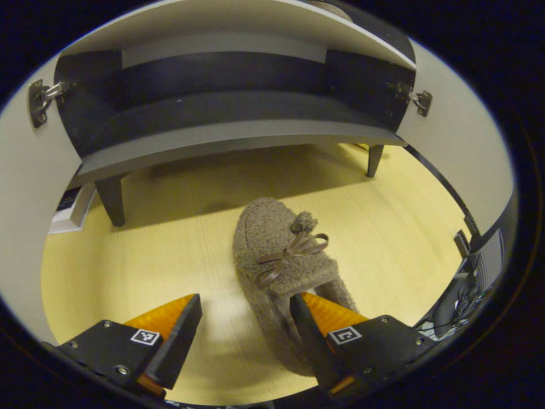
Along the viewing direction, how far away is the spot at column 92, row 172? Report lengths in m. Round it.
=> Around 0.11 meters.
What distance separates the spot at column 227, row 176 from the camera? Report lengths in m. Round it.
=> Around 0.29 meters.
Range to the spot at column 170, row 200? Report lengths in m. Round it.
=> Around 0.24 meters.
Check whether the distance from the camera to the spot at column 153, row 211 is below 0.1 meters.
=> No.
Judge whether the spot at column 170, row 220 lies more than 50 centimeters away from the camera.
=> No.
